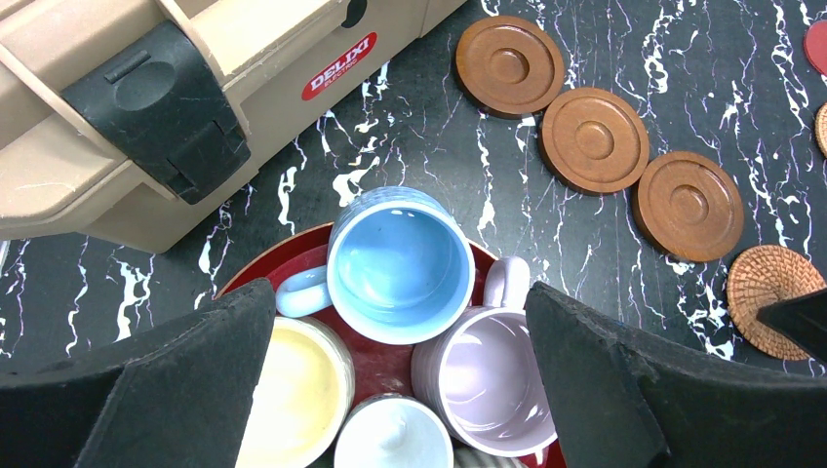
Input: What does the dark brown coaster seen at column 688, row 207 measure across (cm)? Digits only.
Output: 10.9
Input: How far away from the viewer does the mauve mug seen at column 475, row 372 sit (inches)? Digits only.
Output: 13.0
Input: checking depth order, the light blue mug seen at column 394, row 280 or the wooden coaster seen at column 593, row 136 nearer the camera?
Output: light blue mug
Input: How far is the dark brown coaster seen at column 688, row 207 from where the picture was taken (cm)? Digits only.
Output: 40.0
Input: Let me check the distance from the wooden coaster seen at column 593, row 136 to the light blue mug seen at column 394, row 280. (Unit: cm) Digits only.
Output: 24.5
